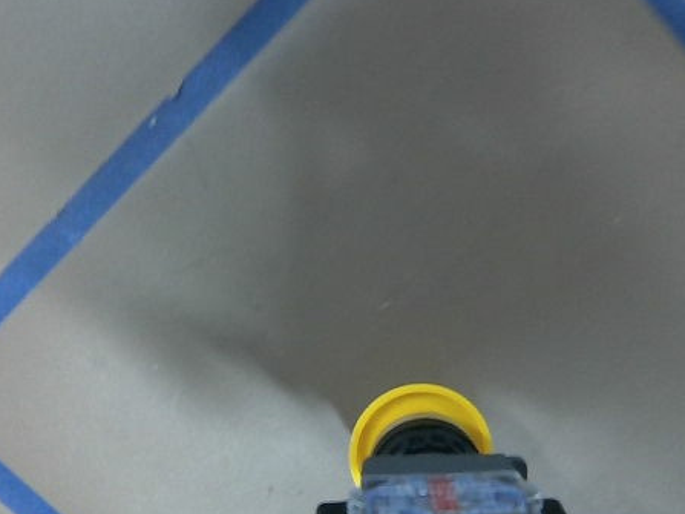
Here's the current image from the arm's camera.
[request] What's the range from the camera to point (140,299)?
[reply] Roughly 21.4 centimeters
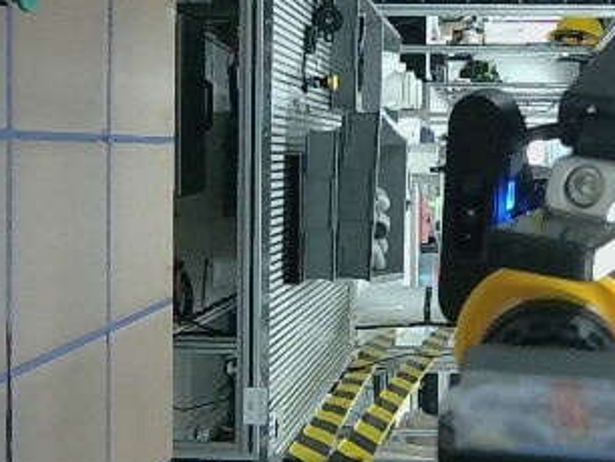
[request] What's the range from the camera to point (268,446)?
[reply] Roughly 187.8 centimeters
